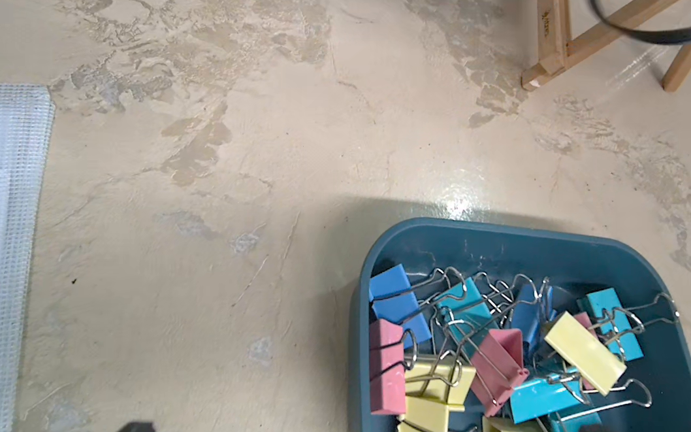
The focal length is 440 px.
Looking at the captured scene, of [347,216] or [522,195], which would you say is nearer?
[347,216]

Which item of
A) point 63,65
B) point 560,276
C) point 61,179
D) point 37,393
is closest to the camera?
point 37,393

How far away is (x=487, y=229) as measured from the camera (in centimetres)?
28.7

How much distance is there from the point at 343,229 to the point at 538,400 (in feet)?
0.567

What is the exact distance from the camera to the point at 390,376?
26.4 cm

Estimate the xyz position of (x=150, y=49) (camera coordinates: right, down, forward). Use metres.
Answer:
(-0.147, -0.119, 0.339)

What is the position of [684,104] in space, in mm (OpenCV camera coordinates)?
(410, -127, 500)

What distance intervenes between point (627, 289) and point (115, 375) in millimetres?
358

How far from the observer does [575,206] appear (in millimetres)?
398

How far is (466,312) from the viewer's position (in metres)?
0.319

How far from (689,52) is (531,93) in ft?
0.663

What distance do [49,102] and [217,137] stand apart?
0.356 ft

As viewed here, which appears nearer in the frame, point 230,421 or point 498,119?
point 230,421

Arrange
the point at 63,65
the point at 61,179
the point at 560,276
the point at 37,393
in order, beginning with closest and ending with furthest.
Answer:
the point at 37,393 → the point at 61,179 → the point at 63,65 → the point at 560,276

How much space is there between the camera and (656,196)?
432mm

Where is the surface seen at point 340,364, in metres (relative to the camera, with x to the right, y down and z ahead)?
(-0.002, 0.091, 0.295)

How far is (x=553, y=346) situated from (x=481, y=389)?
0.193 ft

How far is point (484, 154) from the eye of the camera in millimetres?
390

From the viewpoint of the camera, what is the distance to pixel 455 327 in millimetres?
318

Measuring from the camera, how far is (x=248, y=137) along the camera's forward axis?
33.5 centimetres

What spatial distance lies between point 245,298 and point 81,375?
0.312 feet

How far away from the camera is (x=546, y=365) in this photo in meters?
0.308

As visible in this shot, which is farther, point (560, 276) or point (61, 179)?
point (560, 276)
